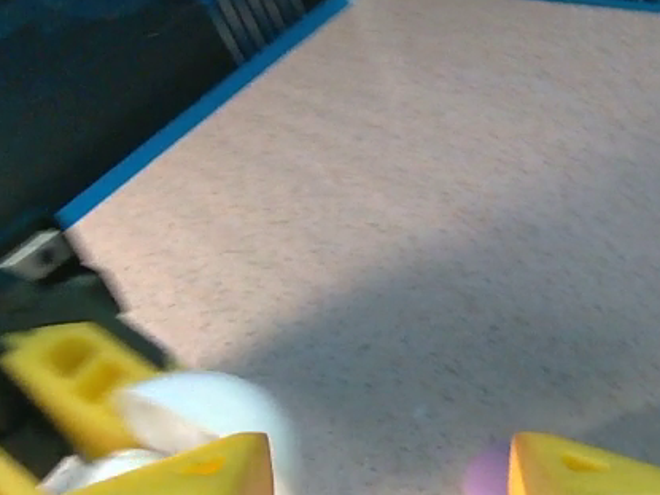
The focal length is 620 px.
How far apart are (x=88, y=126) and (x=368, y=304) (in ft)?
1.457

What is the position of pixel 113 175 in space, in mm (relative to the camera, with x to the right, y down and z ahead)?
(-245, -82, 729)

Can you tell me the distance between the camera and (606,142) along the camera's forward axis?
451 mm

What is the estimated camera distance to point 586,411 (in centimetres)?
32.5

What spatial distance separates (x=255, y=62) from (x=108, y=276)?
34.9 centimetres

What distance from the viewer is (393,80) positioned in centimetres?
62.6

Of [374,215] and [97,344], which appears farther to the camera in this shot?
[374,215]

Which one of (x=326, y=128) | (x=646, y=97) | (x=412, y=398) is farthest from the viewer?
(x=326, y=128)

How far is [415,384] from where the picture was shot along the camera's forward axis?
0.378 metres

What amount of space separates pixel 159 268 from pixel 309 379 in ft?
0.695

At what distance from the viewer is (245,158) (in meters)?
0.630

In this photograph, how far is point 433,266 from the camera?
1.433ft

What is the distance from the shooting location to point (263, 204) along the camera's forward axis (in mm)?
565

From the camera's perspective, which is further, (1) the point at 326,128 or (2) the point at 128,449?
(1) the point at 326,128

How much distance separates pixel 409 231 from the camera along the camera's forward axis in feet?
1.541

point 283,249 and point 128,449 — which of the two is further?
point 283,249

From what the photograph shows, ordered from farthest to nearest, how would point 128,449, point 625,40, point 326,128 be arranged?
point 326,128, point 625,40, point 128,449

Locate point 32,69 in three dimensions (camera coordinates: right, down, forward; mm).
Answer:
(-305, -184, 659)

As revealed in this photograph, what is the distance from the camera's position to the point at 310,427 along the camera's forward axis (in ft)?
1.274

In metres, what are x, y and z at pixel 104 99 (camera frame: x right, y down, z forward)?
(-0.252, -0.166, 0.716)

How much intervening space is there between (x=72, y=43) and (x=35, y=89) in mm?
62

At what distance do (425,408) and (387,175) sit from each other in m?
0.223

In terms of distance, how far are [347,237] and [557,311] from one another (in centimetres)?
17.8
